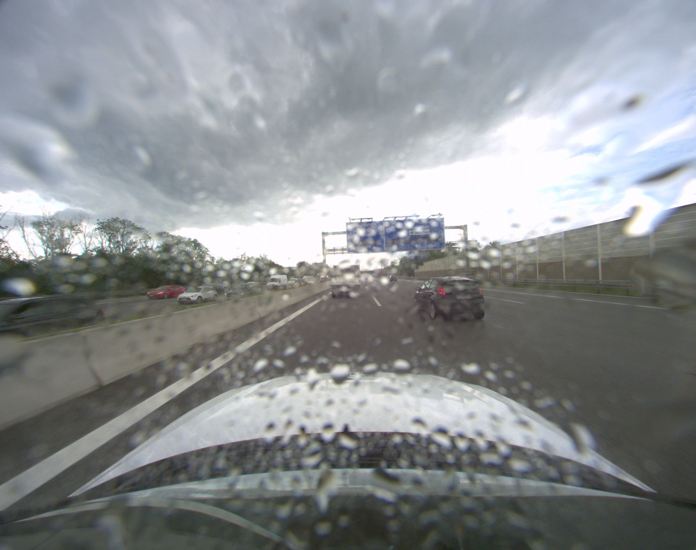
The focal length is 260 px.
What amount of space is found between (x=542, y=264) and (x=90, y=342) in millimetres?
37137

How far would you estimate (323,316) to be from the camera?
32.3 ft

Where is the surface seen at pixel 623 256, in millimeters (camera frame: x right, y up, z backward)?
(21970, 1369, -21163)

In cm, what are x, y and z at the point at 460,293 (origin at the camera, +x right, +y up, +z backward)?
(293, -53, -711)

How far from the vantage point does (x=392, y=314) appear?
33.2 feet

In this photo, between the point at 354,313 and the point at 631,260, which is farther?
the point at 631,260

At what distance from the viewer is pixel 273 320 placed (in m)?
9.18

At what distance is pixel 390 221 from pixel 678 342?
4117 centimetres

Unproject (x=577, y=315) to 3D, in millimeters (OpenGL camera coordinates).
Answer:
(7901, -1451, -9137)

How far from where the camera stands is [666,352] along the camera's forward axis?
16.0 feet

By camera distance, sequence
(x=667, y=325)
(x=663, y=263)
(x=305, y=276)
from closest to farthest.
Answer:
(x=667, y=325)
(x=663, y=263)
(x=305, y=276)

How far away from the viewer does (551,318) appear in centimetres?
859

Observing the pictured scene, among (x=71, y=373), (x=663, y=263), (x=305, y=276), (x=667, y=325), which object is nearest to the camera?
(x=71, y=373)

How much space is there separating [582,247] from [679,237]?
7582mm

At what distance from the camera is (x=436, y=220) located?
1777 inches

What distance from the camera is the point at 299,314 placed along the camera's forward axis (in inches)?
408

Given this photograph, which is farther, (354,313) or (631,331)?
(354,313)

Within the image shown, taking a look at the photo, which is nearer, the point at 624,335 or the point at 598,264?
the point at 624,335

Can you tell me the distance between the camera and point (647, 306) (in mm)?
11147

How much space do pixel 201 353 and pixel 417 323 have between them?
5.85m

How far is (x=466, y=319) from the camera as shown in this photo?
697cm

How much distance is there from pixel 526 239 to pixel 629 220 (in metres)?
12.4

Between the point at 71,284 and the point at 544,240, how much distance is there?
80810 mm
